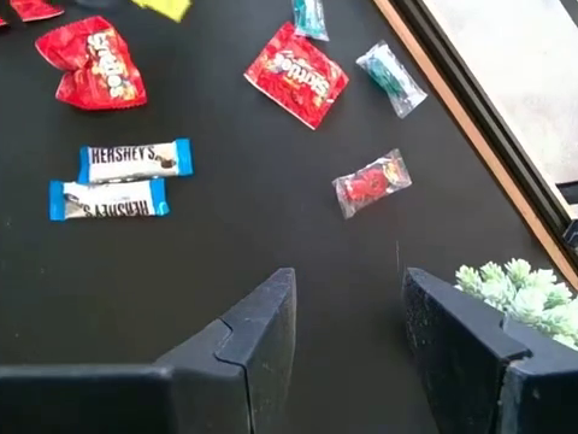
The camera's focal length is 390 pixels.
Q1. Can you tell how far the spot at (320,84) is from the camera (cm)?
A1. About 38.4 cm.

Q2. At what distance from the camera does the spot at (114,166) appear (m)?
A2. About 0.347 m.

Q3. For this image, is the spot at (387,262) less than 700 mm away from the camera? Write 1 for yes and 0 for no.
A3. 1

